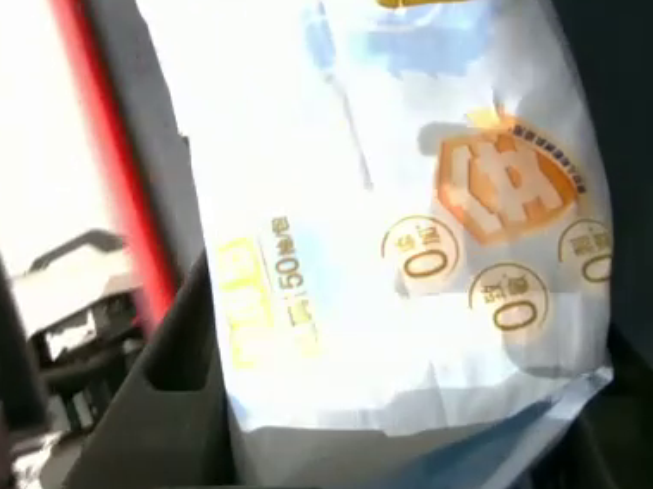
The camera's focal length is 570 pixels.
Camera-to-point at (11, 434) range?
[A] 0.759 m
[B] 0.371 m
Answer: [B]
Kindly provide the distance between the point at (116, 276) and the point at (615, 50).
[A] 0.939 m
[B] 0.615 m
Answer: [A]
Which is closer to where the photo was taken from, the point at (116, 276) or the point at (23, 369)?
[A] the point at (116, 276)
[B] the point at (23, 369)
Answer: [B]
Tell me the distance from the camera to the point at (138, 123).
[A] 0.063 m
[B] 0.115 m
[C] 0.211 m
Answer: [C]
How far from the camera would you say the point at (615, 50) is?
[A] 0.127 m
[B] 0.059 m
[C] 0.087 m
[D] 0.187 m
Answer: [D]
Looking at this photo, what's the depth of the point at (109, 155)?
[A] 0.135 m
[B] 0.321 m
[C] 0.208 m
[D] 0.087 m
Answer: [C]
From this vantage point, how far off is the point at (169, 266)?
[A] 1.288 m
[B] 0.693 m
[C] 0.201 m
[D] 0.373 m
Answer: [C]
